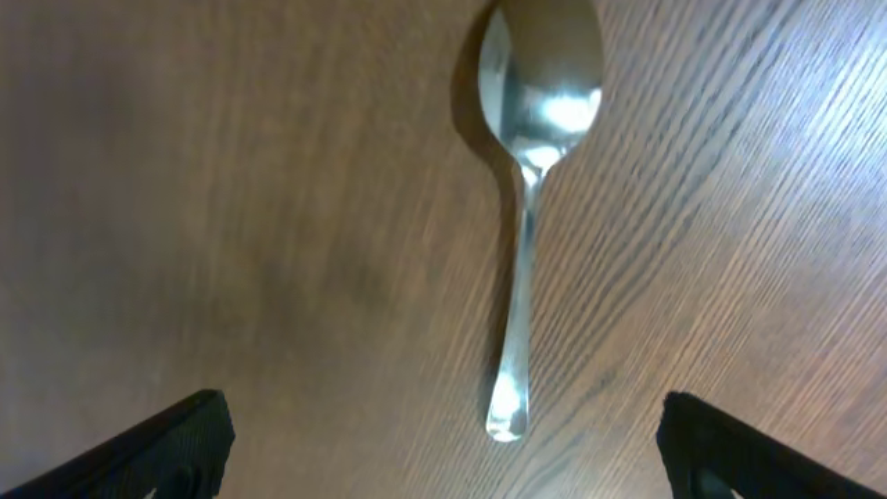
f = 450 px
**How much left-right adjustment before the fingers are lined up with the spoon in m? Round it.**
0.04 to the right

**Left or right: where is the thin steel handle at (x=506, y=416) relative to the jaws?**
right

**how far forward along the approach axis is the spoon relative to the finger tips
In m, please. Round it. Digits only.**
0.10

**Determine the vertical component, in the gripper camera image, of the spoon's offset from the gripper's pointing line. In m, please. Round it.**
0.06 up

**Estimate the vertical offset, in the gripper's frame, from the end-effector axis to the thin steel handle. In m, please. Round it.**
0.08 down

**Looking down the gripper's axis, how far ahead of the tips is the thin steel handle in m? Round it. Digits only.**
0.08

